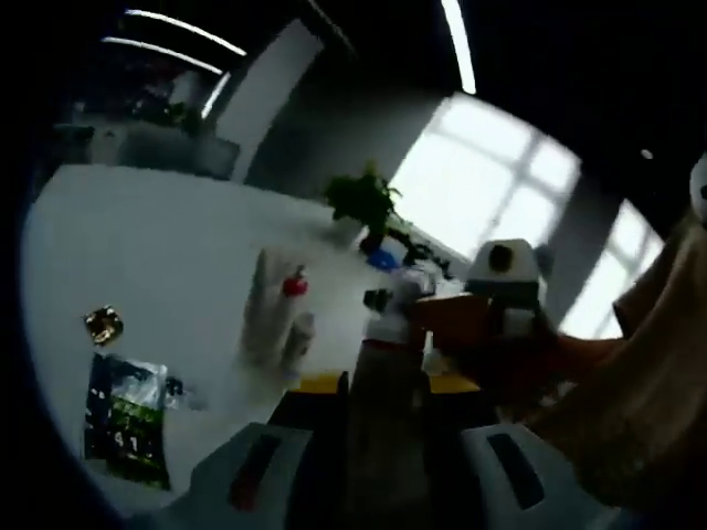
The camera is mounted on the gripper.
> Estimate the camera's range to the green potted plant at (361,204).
Close to 100.9 cm.
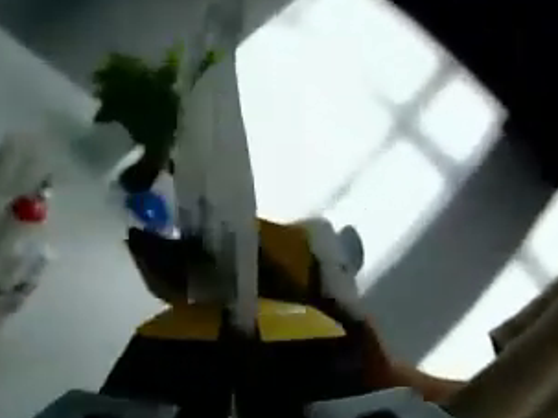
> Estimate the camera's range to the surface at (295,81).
Close to 243.0 cm.
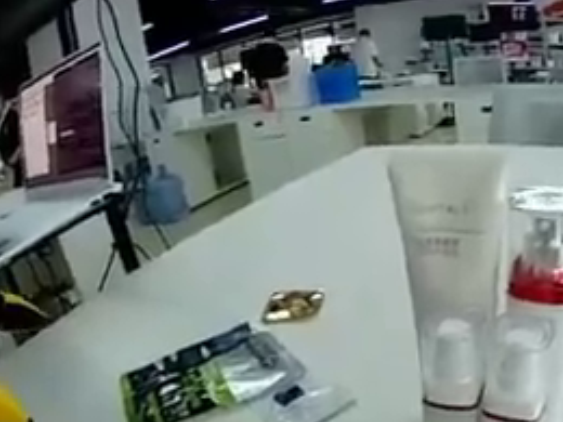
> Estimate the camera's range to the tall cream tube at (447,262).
Close to 21.8 cm.
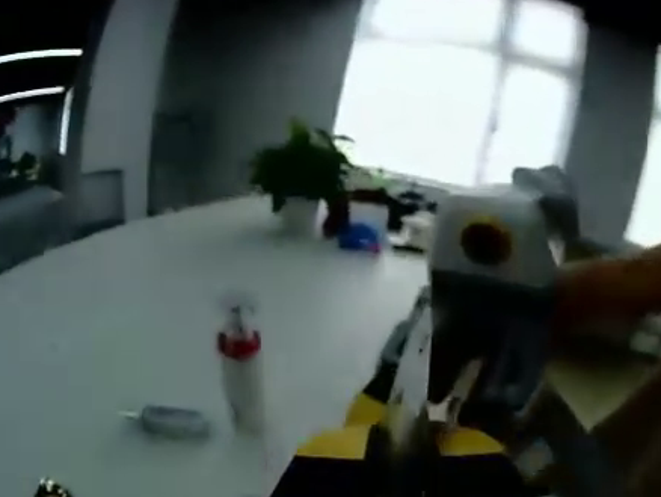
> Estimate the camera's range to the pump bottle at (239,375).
Close to 28.1 cm.
